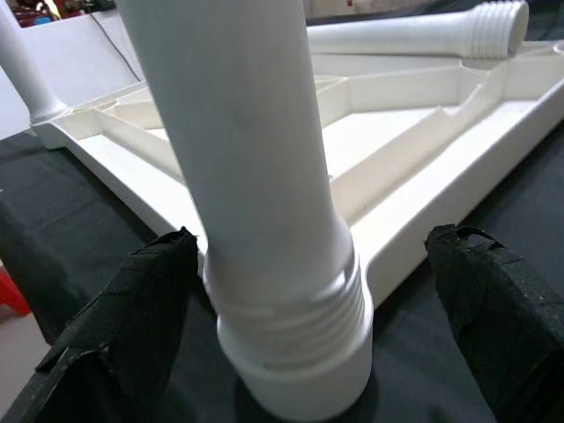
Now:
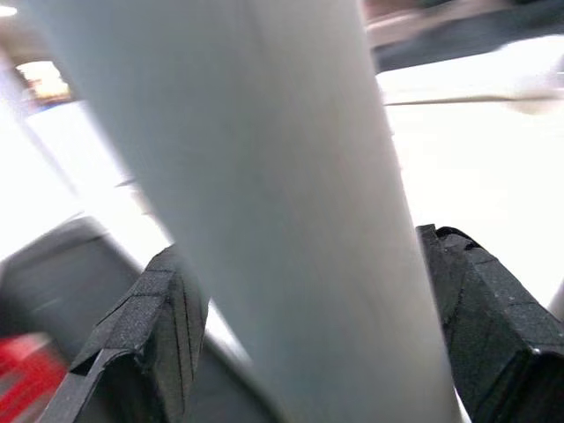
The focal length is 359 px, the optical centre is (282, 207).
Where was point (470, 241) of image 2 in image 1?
on the gripper
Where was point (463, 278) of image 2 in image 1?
on the gripper
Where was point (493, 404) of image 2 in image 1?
on the gripper
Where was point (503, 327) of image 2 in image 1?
on the gripper
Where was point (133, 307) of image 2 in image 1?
on the gripper
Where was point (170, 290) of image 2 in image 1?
on the gripper
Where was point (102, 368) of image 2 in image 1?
on the gripper
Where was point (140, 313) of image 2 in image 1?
on the gripper
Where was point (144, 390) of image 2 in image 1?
on the gripper
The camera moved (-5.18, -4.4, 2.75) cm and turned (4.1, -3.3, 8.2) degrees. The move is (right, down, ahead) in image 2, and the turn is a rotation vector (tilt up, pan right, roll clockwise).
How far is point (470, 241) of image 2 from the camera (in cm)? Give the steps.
Same point in image 1: it moves with the camera, so can't triangulate
Depth ≈ 7.9 cm
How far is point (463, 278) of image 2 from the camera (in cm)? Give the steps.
Same point in image 1: it moves with the camera, so can't triangulate
Depth ≈ 7.2 cm
